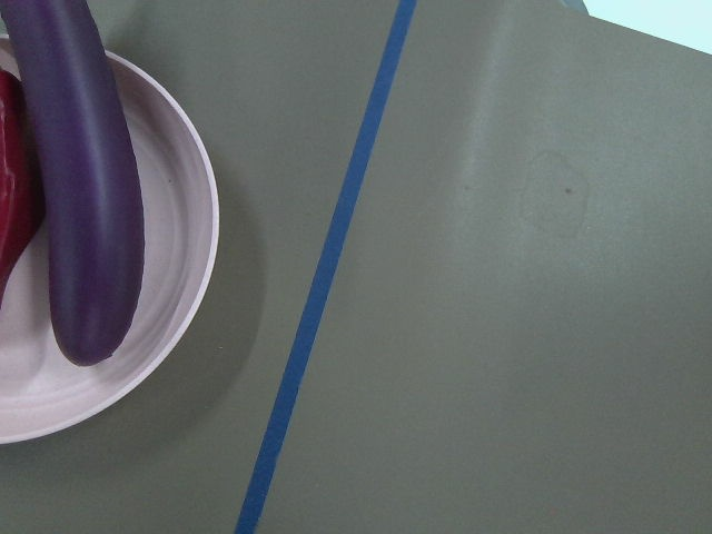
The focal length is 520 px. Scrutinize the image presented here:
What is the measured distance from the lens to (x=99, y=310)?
228mm

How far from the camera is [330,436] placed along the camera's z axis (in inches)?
10.45

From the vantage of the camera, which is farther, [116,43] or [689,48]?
[689,48]

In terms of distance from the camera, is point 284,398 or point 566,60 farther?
point 566,60

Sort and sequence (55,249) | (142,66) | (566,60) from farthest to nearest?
(566,60)
(142,66)
(55,249)

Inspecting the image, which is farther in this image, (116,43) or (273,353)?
(116,43)

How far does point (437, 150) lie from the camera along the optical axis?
297mm

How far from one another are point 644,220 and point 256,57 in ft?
0.801

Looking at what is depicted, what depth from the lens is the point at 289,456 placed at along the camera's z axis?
26.2cm

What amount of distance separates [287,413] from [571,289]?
169mm

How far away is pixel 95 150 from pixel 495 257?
0.206 m

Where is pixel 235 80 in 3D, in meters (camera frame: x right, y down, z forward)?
(-0.069, -0.108, 0.296)

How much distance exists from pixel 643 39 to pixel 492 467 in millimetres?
275

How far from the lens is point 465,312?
0.282 m

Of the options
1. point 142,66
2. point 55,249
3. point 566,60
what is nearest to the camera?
point 55,249

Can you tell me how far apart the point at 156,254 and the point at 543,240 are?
0.212m

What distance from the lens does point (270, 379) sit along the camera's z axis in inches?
10.55

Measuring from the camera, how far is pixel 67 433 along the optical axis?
0.839 feet

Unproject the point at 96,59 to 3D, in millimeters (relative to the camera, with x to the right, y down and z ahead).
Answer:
(-114, -92, 226)

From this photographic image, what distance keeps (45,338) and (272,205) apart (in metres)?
0.133

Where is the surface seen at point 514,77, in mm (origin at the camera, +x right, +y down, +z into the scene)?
(95, -115, 309)

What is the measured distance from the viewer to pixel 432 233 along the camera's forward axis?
288mm

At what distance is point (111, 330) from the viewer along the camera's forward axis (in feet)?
0.771
